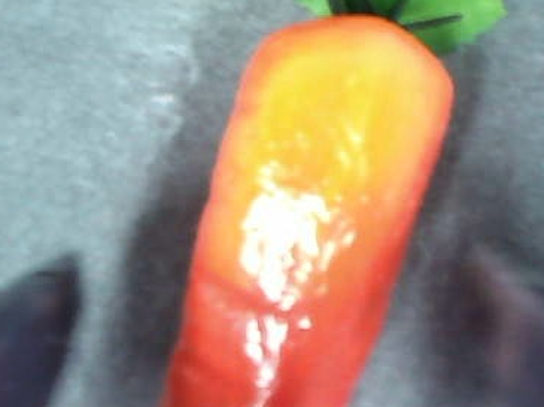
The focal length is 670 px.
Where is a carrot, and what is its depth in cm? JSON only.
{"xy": [337, 124], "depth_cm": 10.7}
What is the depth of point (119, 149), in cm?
15.3
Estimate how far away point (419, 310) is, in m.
0.137
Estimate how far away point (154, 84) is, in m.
0.156
